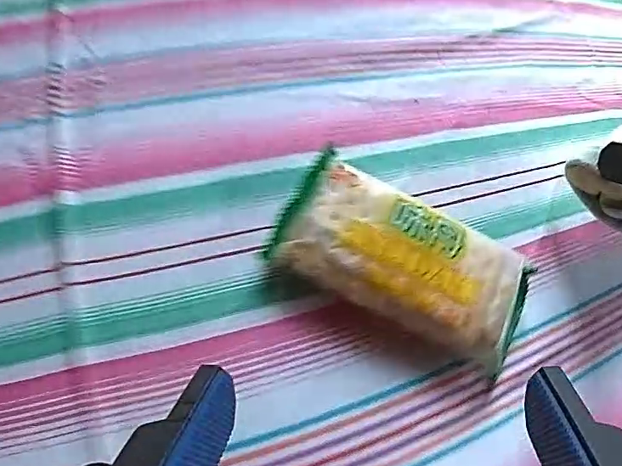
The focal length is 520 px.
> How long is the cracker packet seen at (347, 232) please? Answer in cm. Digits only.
10.5
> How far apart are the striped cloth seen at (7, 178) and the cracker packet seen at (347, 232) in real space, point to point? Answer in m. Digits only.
0.143
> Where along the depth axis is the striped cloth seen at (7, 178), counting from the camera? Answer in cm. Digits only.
17.3
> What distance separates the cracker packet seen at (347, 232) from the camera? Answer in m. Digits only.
0.200
